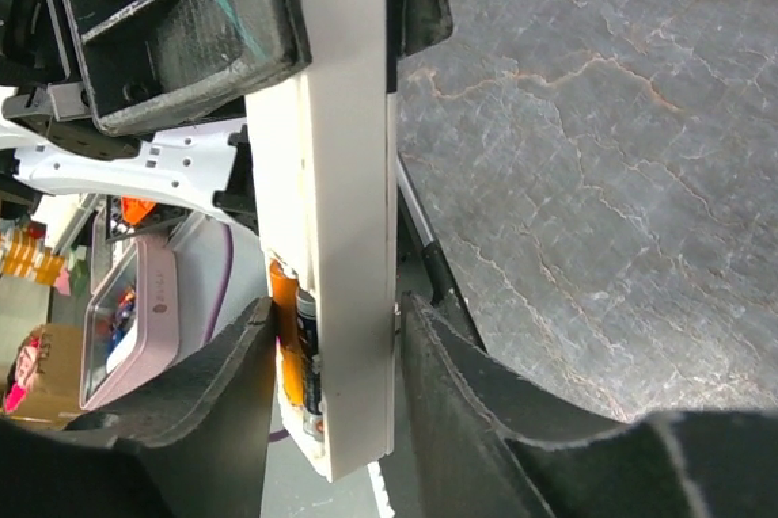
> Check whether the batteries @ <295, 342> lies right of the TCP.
no
